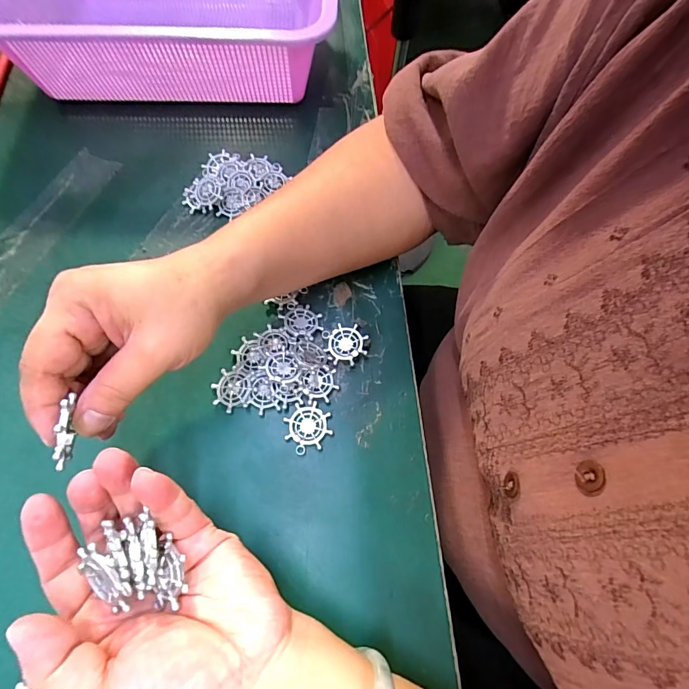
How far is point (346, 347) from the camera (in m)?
0.296
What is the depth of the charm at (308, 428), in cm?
27.7
